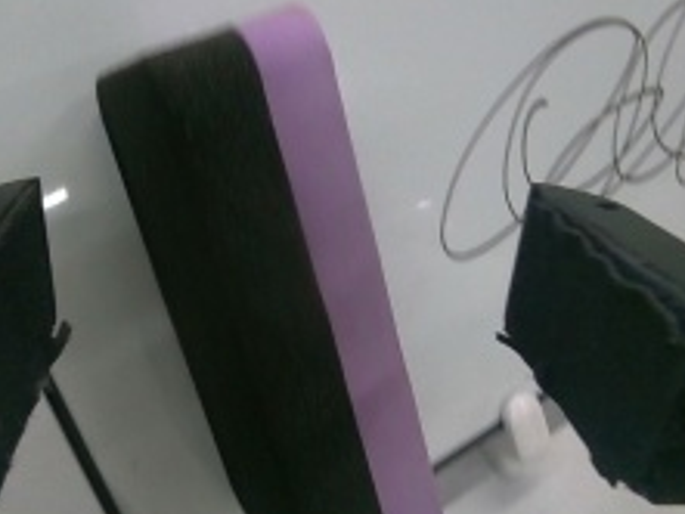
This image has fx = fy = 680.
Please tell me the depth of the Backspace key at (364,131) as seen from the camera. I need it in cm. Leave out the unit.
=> not found
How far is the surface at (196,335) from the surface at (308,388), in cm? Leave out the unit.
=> 3.1
